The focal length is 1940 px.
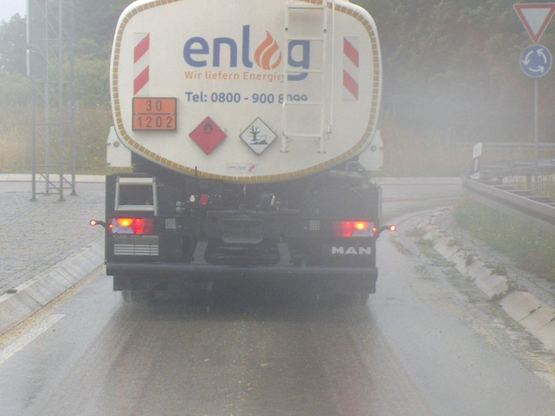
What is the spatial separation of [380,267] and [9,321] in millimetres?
4099

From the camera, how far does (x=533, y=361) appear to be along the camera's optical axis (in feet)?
47.8

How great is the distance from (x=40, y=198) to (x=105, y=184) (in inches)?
22.6

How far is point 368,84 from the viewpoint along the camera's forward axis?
16917 millimetres

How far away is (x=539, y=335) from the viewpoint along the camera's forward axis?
16.6 m

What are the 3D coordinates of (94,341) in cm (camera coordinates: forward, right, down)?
(1419, -134, 97)

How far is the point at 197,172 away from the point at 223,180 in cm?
25

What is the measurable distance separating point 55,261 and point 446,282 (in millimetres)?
4188

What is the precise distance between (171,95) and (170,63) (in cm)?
28

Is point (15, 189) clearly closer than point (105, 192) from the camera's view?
Yes

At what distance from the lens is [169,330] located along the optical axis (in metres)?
16.8

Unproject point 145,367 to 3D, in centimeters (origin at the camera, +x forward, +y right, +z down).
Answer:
(1683, -115, 138)

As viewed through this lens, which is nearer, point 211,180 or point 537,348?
point 537,348

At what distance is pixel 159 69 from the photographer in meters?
16.9

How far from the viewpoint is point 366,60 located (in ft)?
55.4

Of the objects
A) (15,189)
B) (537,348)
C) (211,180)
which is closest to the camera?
(15,189)

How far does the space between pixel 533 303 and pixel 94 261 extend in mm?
5885

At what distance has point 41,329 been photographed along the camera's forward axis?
16.6 m

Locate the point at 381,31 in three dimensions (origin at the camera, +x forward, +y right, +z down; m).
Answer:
(16.73, 0.90, -1.51)

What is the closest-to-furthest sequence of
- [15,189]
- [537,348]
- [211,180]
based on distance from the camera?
[15,189] → [537,348] → [211,180]

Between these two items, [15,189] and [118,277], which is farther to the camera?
[118,277]

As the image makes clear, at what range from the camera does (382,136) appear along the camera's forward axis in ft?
55.2

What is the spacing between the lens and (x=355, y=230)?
1649cm
